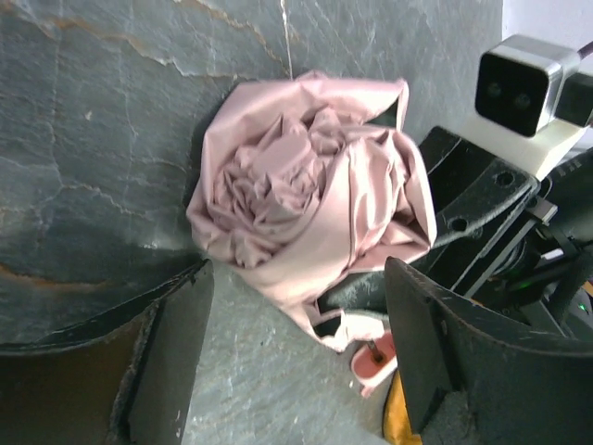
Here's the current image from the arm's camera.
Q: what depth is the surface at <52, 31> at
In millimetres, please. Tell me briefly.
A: Estimated at 90 mm.
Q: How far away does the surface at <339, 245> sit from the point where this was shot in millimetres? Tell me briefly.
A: Roughly 140 mm.
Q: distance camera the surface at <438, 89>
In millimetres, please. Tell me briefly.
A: Roughly 360 mm from the viewpoint.
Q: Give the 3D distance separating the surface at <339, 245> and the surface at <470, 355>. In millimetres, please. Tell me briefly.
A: About 71 mm.
